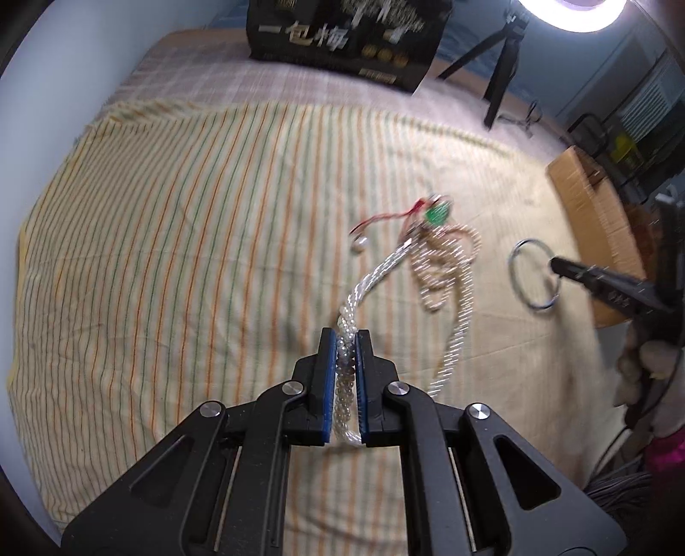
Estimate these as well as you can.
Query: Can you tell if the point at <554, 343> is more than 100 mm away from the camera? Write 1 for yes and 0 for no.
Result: 1
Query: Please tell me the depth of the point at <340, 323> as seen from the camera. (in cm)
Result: 15.6
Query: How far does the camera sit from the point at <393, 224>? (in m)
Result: 0.197
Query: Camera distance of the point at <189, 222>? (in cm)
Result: 15.9
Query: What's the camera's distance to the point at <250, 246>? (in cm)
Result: 16.5
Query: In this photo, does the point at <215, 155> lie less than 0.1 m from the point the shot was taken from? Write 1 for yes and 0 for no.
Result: 0
